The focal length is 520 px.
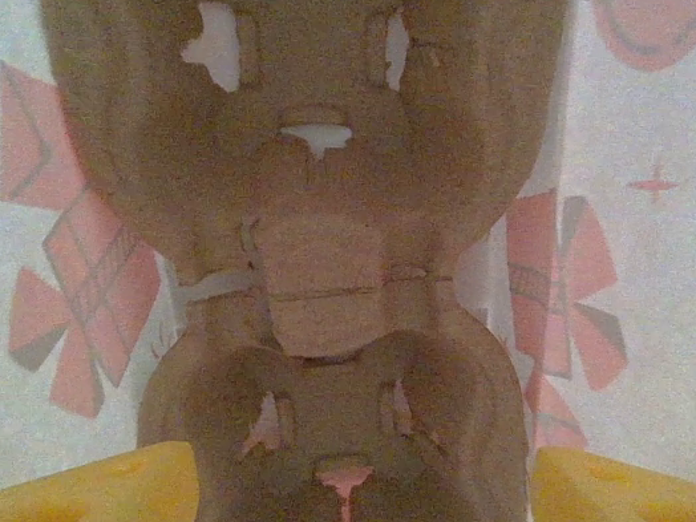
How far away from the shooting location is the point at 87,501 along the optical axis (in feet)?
0.231

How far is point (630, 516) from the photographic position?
6.4 cm

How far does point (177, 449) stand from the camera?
0.285ft

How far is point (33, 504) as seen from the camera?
0.071m

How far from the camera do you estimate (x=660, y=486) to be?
7.2cm

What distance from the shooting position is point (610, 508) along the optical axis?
6.6 centimetres

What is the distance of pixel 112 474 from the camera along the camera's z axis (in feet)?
0.256

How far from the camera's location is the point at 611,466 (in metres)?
0.079

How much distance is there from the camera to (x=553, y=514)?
82mm
